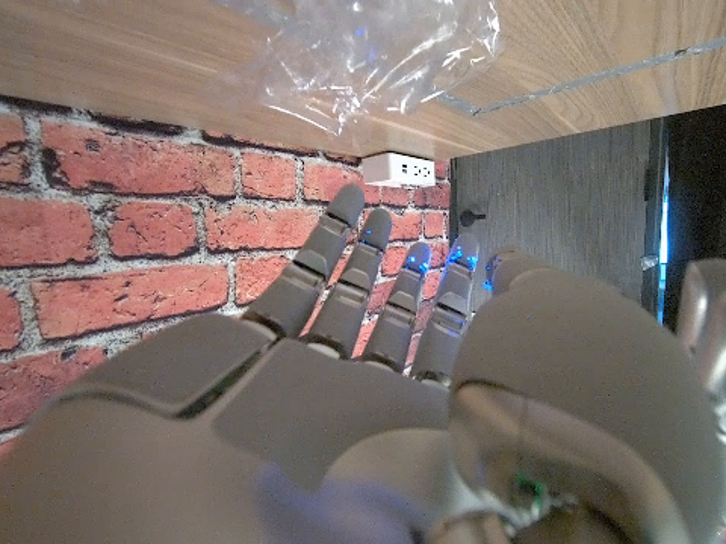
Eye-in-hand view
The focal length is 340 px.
Query: In this picture, how far from the camera is the surface at column 575, row 254, in cm? Number only.
Result: 150.5
Query: In this picture, how far from the camera is the surface at column 583, row 71, in cm? Number only.
Result: 29.4
Query: In this picture, how far from the camera is the surface at column 660, row 26, in cm? Number only.
Result: 22.2
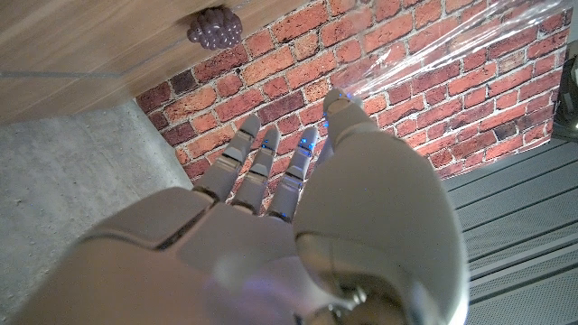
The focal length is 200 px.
Query: In this picture, how far from the camera is the surface at column 135, row 190, in cm? Number only.
Result: 67.3
Query: In this picture, how far from the camera is the surface at column 529, row 297, in cm? Number only.
Result: 105.4
Query: In this picture, how far from the camera is the surface at column 347, row 268, in cm? Number only.
Result: 4.7
